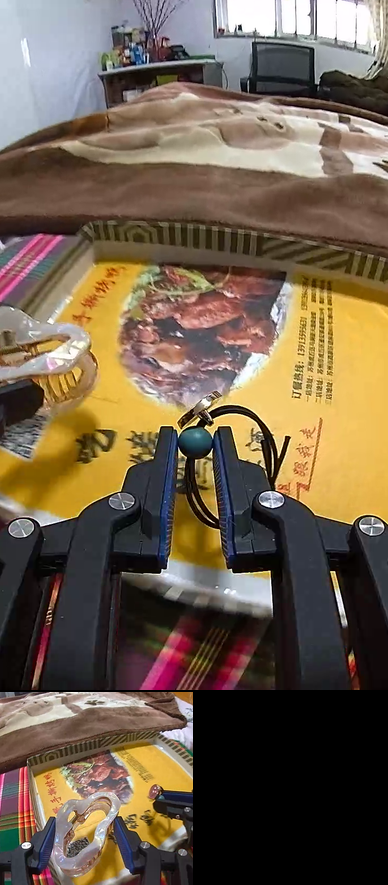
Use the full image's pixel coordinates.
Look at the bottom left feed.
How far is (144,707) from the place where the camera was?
77.4cm

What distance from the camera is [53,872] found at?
0.365 ft

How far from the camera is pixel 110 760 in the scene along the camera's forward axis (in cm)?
26.7

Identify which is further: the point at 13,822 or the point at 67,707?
the point at 67,707

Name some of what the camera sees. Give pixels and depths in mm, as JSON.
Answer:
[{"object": "shallow box", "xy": [53, 758], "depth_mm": 240}, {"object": "plaid cloth", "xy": [1, 817], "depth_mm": 174}, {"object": "brown blanket", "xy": [44, 720], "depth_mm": 509}, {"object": "pink charm", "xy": [155, 791], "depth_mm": 160}]

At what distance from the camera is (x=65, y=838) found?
10.3 centimetres

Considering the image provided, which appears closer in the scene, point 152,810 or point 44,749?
point 152,810

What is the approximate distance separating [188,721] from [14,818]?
1.14m

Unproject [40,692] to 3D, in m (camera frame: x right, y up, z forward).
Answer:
(-0.588, 1.042, 1.070)

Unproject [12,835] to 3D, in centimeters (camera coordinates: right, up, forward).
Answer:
(-12.3, -7.0, 15.9)

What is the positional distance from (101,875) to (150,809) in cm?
12.3

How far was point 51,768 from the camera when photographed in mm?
245

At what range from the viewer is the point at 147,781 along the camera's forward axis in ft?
0.77

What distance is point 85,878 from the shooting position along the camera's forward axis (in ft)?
0.43

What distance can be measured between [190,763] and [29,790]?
33.2cm

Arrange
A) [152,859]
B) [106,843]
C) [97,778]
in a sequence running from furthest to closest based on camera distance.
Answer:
[97,778], [106,843], [152,859]

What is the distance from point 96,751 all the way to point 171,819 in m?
0.20

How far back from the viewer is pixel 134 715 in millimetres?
635
